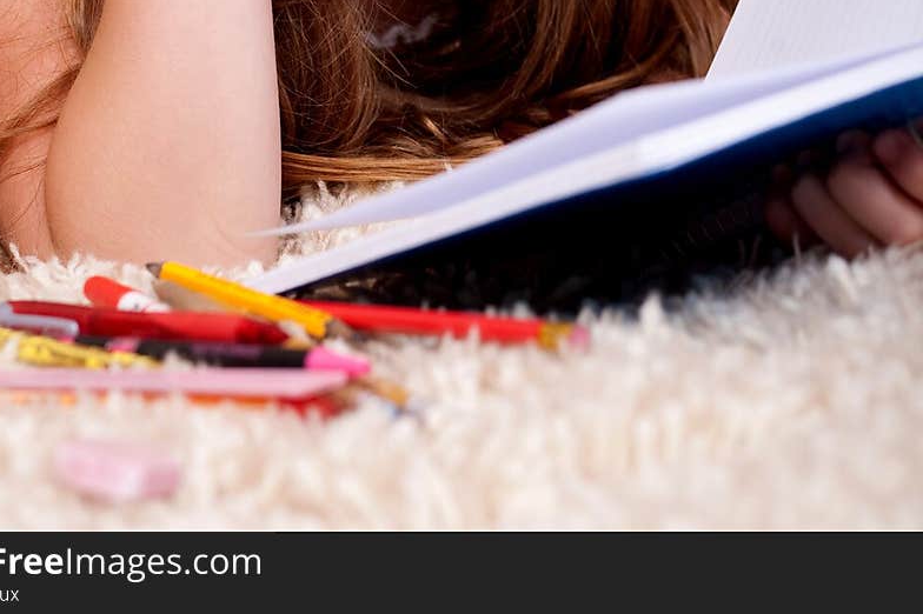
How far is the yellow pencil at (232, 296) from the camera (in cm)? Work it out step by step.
Edge pixels: (150, 267), (335, 330)
Real size across the line of sight ≈ 5.0 cm
Size in the image = sqrt((335 - 150)^2 + (330 - 267)^2) = 195 px
Focal length ≈ 3940 px
Depth = focal length * real size / size in the image = 3940 * 5.0 / 195 = 101.0 cm
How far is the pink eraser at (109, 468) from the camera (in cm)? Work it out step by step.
Edge pixels: (54, 470), (180, 475)
Real size across the line of sight ≈ 3.0 cm
Size in the image = sqrt((180 - 54)^2 + (475 - 470)^2) = 126 px
Depth = focal length * real size / size in the image = 3940 * 3.0 / 126 = 93.8 cm
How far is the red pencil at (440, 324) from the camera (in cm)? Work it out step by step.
Edge pixels: (313, 307), (582, 329)
Real size across the line of sight ≈ 6.9 cm
Size in the image = sqrt((582 - 313)^2 + (329 - 307)^2) = 270 px
Depth = focal length * real size / size in the image = 3940 * 6.9 / 270 = 100.7 cm
